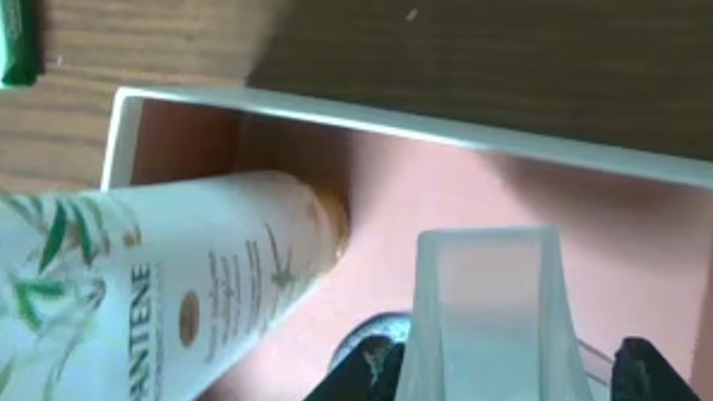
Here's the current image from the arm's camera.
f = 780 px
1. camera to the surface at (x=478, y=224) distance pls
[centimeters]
29.8 cm
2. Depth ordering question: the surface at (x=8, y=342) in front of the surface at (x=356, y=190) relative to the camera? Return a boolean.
True
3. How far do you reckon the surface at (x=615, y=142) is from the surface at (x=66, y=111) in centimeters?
21.7 cm
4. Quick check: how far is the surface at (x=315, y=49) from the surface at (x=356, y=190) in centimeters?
5.7 cm
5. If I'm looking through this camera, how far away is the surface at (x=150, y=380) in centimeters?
18.2 cm
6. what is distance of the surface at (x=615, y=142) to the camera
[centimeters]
28.3 cm
